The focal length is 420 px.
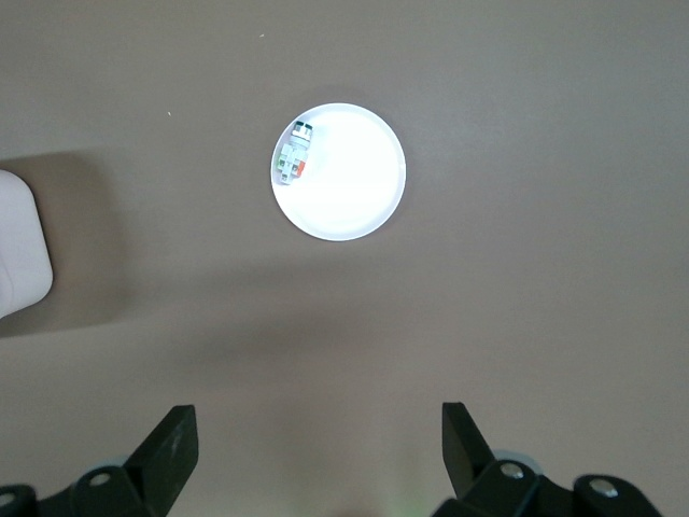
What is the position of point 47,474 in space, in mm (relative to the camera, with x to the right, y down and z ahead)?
(-486, 348, 672)

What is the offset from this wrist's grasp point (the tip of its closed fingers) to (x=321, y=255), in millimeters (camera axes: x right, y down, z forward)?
(-26, -66, 440)

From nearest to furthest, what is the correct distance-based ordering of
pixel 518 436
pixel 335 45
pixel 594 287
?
pixel 335 45
pixel 594 287
pixel 518 436

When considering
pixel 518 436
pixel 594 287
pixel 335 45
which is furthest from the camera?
pixel 518 436

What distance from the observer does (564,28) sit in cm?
54.6

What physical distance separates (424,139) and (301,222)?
206 mm

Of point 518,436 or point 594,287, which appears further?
point 518,436

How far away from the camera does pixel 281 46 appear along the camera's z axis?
1.841 feet

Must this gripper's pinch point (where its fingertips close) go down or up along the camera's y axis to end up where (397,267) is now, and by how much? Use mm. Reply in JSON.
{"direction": "up", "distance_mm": 49}

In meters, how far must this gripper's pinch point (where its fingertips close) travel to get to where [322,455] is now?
0.549

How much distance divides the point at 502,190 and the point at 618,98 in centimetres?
19.4

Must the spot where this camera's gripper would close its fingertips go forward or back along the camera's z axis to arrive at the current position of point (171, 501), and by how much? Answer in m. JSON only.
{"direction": "back", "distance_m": 0.038}

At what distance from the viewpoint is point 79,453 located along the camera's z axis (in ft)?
2.182

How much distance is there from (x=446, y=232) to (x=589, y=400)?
34.0 cm

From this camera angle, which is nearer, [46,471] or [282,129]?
[282,129]

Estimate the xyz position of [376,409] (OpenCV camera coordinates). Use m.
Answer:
(0.045, 0.230, 0.638)

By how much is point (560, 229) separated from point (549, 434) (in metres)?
0.315

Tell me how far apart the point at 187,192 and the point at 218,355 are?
9.76 inches

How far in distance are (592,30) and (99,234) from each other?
74.1cm

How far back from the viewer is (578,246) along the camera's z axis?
590 millimetres

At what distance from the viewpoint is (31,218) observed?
0.579m

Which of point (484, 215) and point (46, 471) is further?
point (46, 471)

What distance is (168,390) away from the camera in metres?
0.643

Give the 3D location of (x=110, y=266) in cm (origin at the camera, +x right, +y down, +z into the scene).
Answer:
(-35.2, 0.9, 61.5)

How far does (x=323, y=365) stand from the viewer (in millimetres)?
630

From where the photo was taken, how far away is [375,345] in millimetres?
622

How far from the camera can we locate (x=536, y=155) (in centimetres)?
57.2
